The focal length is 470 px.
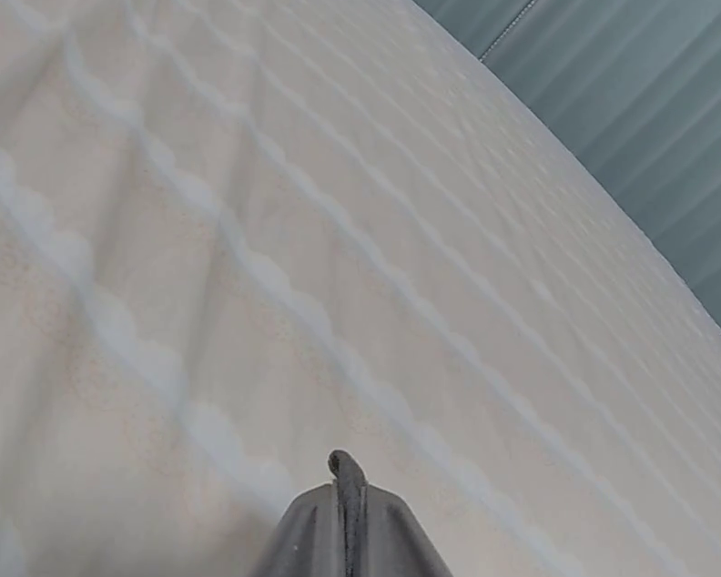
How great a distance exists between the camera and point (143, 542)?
12.5 cm

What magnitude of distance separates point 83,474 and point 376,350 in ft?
0.480

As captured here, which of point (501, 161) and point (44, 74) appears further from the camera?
point (501, 161)

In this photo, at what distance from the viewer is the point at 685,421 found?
1.573ft

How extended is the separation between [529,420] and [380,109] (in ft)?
0.996

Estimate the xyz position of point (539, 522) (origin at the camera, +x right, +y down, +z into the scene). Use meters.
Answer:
(0.097, 0.128, 0.236)

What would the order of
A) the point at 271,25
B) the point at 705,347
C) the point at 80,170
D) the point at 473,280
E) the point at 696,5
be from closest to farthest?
the point at 80,170, the point at 473,280, the point at 271,25, the point at 705,347, the point at 696,5

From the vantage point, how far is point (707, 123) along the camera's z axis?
113.9 cm

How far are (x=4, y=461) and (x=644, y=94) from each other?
1532 mm

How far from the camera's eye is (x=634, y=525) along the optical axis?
0.291m

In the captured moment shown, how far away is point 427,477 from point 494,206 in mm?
323

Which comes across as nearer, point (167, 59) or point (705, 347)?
point (167, 59)

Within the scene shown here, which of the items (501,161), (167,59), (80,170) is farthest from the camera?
(501,161)

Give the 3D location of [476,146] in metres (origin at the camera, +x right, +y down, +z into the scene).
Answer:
(0.143, -0.174, 0.559)

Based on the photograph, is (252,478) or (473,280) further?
(473,280)

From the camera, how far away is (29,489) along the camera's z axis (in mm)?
112

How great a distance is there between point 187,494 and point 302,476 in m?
0.046

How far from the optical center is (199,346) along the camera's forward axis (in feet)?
0.578

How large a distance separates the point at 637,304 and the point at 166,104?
63.9cm

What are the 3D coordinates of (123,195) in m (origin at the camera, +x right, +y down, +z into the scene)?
(-0.103, -0.040, 0.189)

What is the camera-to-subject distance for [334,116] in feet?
1.184

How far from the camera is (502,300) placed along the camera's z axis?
0.351 meters

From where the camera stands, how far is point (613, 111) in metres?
1.234
